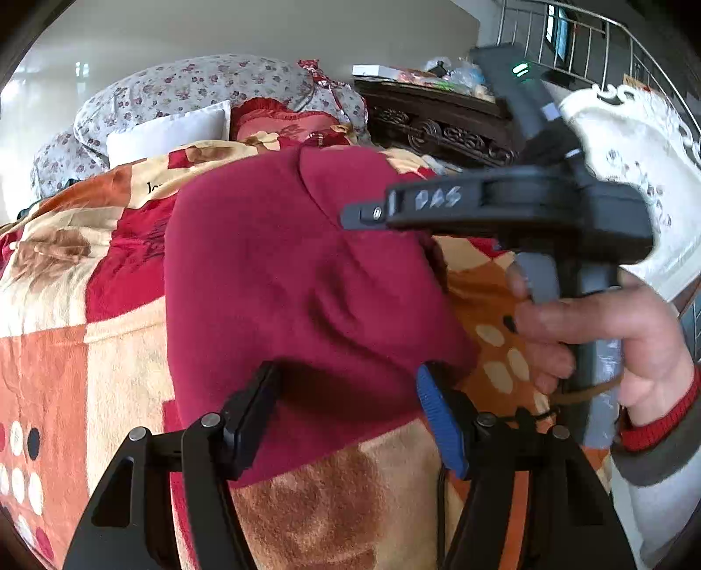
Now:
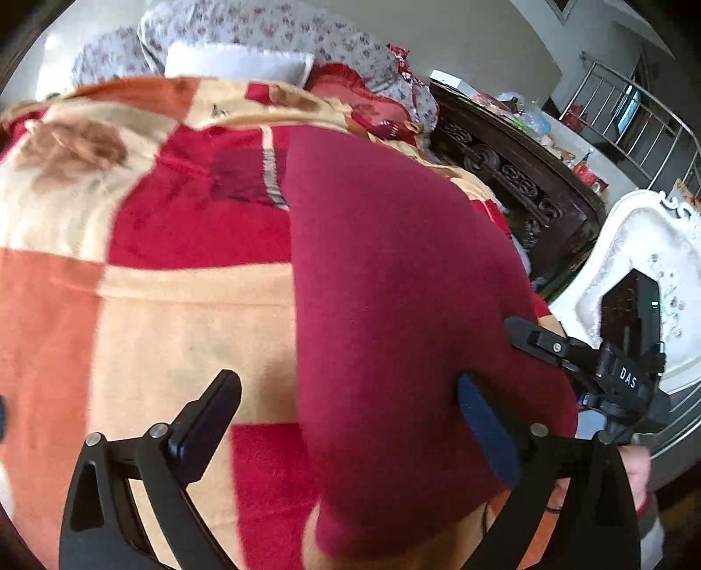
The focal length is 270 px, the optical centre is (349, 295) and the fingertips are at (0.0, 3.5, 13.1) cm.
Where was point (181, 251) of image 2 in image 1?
[126, 301]
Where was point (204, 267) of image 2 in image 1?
[139, 306]
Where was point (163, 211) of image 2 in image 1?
[113, 280]
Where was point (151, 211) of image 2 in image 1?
[106, 282]
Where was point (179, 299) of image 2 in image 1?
[127, 331]
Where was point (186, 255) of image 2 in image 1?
[129, 302]
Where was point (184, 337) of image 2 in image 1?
[133, 354]
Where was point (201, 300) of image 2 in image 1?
[139, 327]
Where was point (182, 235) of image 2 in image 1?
[126, 291]
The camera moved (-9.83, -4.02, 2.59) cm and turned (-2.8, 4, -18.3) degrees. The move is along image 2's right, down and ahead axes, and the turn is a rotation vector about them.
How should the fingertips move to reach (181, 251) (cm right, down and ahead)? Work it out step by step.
In image 1: (126, 301)
Lens distortion: too large to triangulate
Depth by eye ≈ 13.4 cm
Right of the camera ≈ -9.8 cm
Down from the camera ≈ -2.6 cm
Offset = (right, down, depth) − fingertips = (-9.8, -2.6, 13.4) − (0.0, 3.5, 13.1) = (-9.8, -6.1, 0.3) cm
Between the fingers? no
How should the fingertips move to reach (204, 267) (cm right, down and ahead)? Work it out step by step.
In image 1: (139, 306)
Lens distortion: too large to triangulate
Depth by eye ≈ 13.6 cm
Right of the camera ≈ -8.1 cm
Down from the camera ≈ -1.6 cm
Offset = (right, down, depth) − fingertips = (-8.1, -1.6, 13.6) − (0.0, 3.5, 13.1) = (-8.1, -5.1, 0.5) cm
Between the fingers? no
